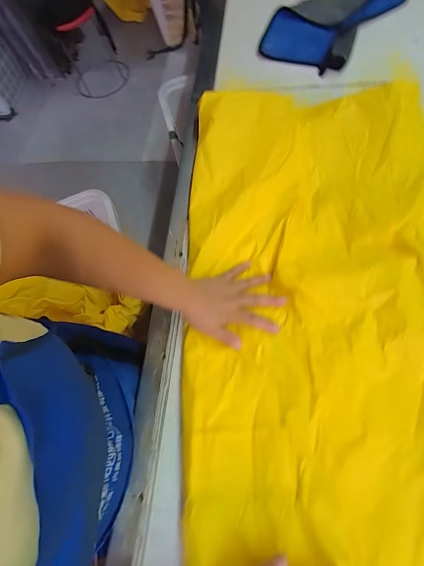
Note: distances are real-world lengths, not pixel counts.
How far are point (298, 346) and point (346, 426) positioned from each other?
4.58 inches

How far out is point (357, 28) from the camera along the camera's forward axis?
73.1cm

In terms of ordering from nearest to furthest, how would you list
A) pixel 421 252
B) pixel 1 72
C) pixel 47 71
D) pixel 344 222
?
1. pixel 421 252
2. pixel 344 222
3. pixel 1 72
4. pixel 47 71

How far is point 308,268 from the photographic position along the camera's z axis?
0.51 m

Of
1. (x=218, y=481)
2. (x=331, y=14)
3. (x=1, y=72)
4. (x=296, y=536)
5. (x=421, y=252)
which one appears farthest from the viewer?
(x=1, y=72)

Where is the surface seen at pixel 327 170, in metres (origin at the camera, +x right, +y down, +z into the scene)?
(0.213, -0.207, 0.558)

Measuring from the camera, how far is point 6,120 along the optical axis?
6.787 feet

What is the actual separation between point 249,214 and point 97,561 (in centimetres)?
53.4

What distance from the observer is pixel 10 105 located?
2.04m

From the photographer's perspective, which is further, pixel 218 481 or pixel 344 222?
pixel 344 222

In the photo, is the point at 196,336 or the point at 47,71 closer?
the point at 196,336

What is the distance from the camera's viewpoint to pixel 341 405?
1.425 feet

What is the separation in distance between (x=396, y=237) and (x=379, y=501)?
1.174ft

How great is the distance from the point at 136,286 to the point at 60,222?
0.404 ft

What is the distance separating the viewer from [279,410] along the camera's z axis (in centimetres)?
43.1

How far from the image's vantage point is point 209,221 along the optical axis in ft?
1.84

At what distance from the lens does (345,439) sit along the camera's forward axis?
0.42 m

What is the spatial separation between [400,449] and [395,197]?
377 mm

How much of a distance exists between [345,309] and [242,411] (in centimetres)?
21.4

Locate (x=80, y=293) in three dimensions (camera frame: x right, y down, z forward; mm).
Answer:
(-494, 37, 1194)

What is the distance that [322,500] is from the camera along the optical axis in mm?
392

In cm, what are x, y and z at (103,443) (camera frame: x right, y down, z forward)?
(-9.3, 13.7, 28.1)
